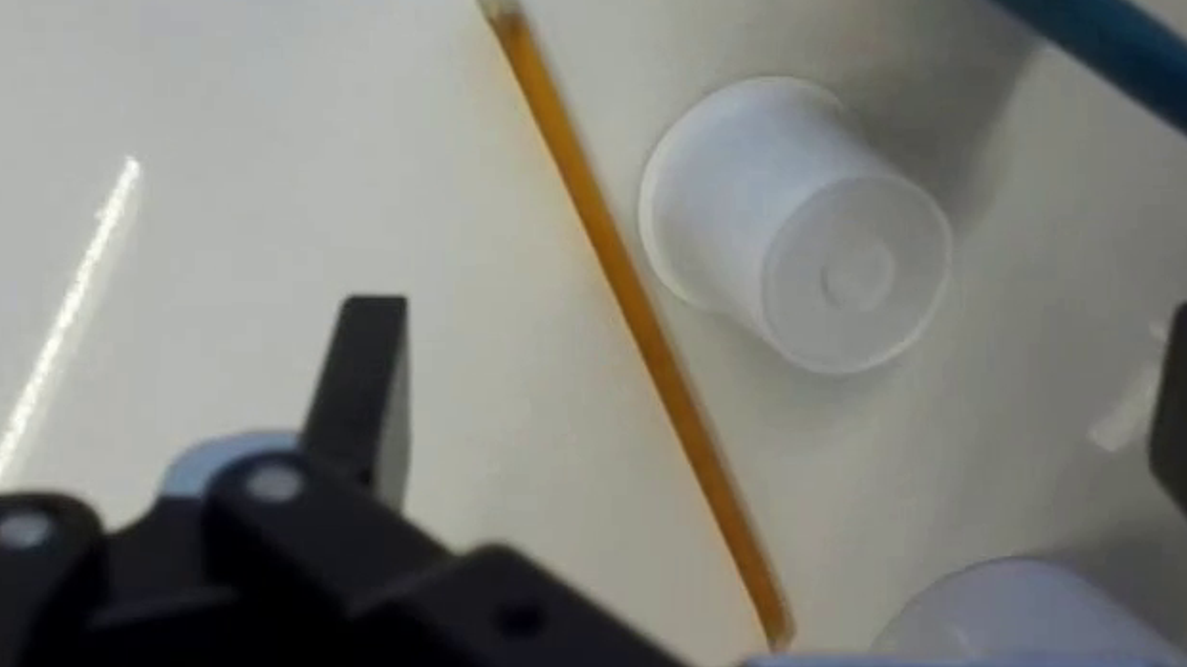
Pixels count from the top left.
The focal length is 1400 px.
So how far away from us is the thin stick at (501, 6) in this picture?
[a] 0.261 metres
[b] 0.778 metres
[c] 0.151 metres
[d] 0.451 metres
[a]
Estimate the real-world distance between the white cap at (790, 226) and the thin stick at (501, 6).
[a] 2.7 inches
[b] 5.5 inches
[a]
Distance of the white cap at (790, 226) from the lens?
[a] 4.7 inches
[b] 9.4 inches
[b]
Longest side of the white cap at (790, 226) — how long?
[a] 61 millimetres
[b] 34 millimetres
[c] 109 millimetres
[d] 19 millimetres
[a]
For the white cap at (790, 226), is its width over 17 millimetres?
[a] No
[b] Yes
[b]
